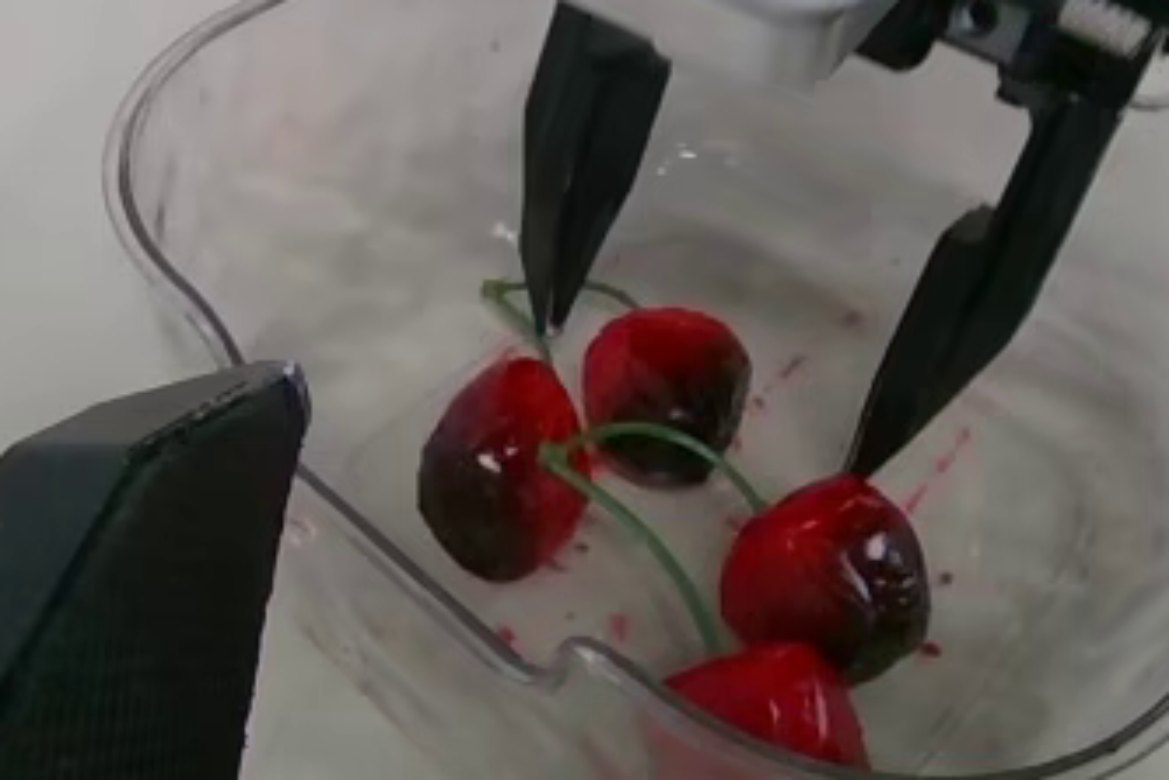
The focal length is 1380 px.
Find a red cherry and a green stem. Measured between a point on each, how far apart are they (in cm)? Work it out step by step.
Red cherry: pixel (831, 568), depth ≈ 19.6 cm
Green stem: pixel (551, 452), depth ≈ 20.6 cm
Difference in the image plane ≈ 4.3 cm
Depth difference = 20.6 − 19.6 = 1.0 cm
Straight-line distance = √(difference in the image plane² + depth difference²) = √(4.3² + 1.0²) = 4.4 cm
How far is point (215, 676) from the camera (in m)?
0.08
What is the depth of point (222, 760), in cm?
8.2
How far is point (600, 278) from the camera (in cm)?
26.5
